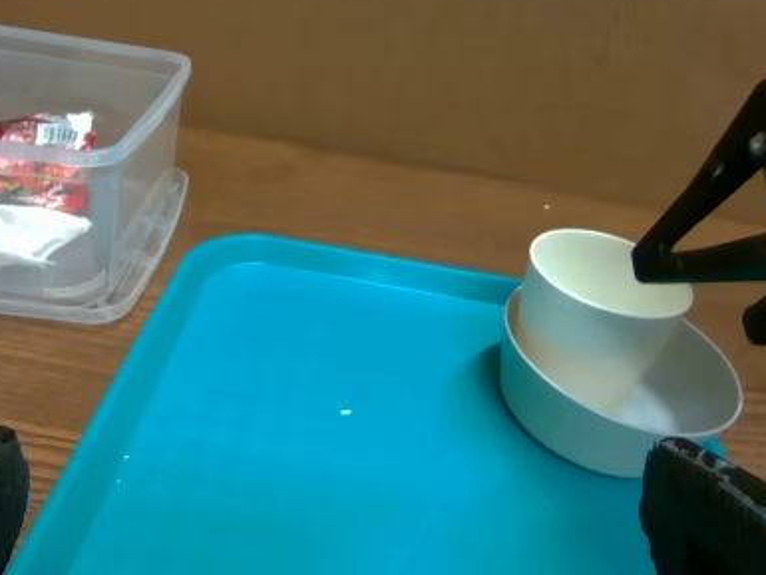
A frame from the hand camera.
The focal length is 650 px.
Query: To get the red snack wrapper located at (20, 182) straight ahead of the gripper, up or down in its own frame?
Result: down
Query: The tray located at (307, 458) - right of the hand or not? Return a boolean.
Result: False
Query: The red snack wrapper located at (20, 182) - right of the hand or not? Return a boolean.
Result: False
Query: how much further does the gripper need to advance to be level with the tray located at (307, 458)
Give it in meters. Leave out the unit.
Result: 0.152
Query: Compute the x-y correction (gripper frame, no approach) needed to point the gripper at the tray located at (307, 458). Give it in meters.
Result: left: 0.014; down: 0.152
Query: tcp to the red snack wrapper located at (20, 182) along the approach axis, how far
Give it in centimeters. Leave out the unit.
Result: 22.9
